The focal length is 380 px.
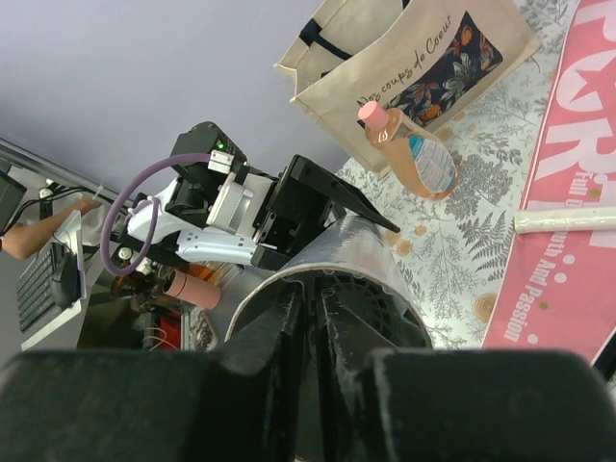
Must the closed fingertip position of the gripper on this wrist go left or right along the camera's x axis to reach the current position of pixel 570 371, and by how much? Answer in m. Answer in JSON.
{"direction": "right", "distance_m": 0.024}

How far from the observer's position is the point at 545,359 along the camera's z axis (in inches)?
1.29

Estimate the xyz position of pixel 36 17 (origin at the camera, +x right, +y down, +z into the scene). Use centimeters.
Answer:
(-43.3, -34.1, 58.7)

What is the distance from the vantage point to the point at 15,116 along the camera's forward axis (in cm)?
66.7

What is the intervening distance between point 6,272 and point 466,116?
45.99 inches

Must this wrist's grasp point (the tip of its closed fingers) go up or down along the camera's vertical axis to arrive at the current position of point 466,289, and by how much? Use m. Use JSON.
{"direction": "down", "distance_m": 0.055}

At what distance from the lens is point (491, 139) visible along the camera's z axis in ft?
1.93

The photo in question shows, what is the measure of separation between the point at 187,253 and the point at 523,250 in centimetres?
51.8

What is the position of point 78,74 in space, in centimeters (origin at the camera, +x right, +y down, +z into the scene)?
(-40.7, -28.0, 65.0)

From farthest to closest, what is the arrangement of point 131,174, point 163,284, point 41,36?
point 163,284 → point 131,174 → point 41,36

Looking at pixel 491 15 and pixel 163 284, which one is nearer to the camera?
pixel 491 15

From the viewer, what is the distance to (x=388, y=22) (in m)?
0.65

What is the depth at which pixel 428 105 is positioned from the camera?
612mm

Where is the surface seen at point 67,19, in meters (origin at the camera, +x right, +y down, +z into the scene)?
(-0.391, -0.345, 0.597)

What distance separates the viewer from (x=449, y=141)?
0.65m

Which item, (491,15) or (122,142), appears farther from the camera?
(122,142)

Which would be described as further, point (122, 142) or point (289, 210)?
point (122, 142)

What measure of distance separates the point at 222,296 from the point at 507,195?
723 mm

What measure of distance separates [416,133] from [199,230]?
0.39 metres

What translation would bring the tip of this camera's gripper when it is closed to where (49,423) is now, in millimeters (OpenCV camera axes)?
(-19, -4, -119)

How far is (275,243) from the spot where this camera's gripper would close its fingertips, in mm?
243

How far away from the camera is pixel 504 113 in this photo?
59.2cm

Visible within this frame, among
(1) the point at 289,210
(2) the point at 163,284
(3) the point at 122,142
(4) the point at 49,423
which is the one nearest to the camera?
(4) the point at 49,423

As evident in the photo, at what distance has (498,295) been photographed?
457 millimetres

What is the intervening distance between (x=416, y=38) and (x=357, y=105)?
124 millimetres

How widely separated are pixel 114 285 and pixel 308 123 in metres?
0.68

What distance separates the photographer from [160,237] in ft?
2.00
